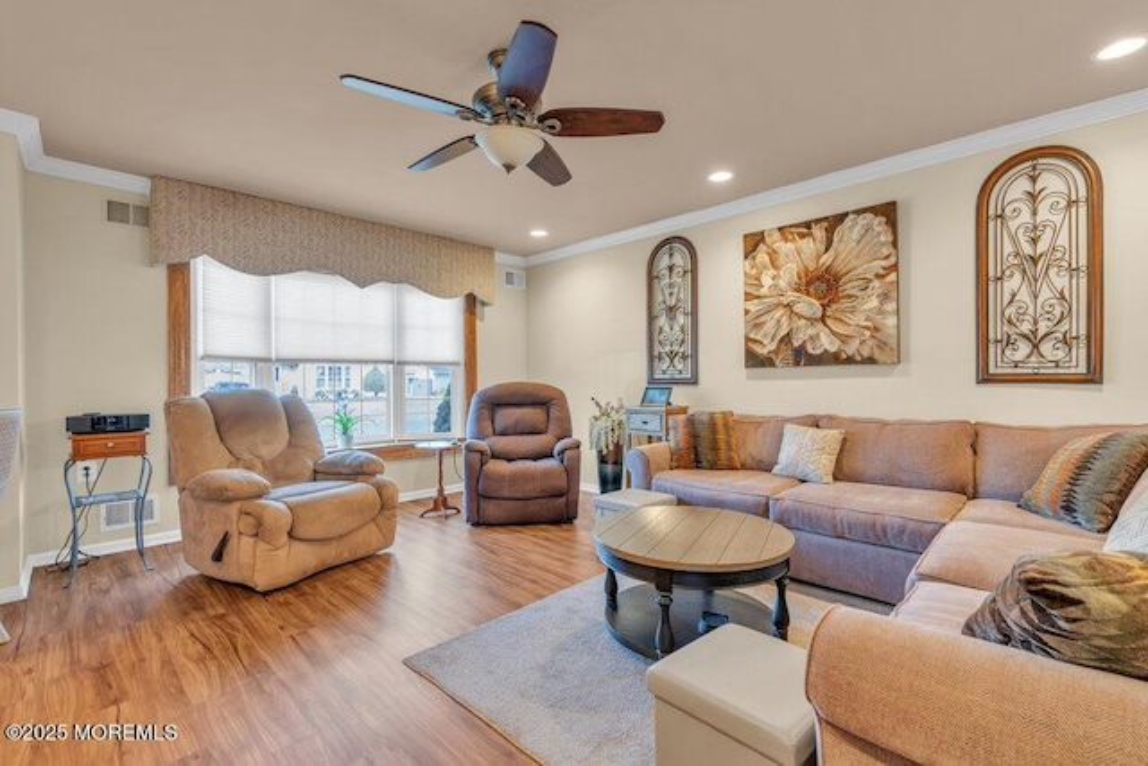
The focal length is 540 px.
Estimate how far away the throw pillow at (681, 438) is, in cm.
397.7
